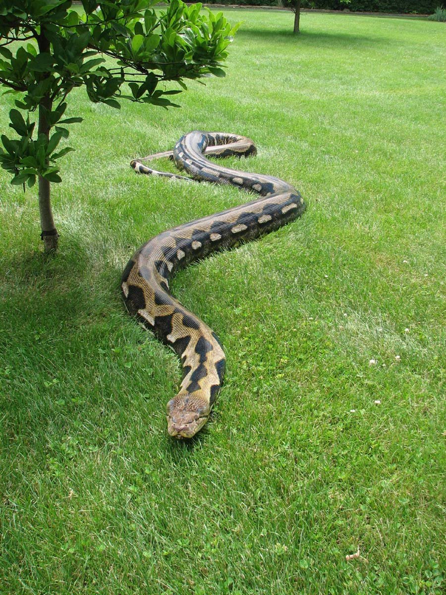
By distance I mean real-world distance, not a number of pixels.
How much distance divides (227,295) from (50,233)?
207 cm

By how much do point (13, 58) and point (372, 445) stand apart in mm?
3989

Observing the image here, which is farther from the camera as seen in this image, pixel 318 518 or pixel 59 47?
pixel 59 47

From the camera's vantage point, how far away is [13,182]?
3590mm

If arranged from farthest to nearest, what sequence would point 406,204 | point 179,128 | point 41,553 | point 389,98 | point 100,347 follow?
point 389,98
point 179,128
point 406,204
point 100,347
point 41,553

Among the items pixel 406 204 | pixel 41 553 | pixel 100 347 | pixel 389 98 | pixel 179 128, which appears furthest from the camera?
pixel 389 98

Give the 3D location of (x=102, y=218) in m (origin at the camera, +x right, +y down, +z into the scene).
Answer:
(-1.56, -1.02, 6.08)

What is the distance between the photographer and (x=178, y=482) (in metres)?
3.00

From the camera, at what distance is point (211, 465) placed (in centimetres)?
310

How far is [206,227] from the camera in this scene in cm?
588

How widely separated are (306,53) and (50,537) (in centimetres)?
2246

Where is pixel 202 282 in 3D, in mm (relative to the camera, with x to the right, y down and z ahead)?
(-224, -164, 5109)

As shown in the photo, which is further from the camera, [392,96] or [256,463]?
[392,96]

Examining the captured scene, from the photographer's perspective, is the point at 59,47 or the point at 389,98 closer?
the point at 59,47

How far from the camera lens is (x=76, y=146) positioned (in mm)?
8633

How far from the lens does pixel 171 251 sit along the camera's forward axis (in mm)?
5344

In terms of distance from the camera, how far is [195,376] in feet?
12.3

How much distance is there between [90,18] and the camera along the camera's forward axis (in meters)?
3.90

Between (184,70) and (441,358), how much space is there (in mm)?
3407

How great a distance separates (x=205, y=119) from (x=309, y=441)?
8952mm

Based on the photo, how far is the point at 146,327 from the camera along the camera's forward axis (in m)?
4.45

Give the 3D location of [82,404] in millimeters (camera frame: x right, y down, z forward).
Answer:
(-1060, 807, 3533)

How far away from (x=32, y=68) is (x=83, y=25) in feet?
1.93
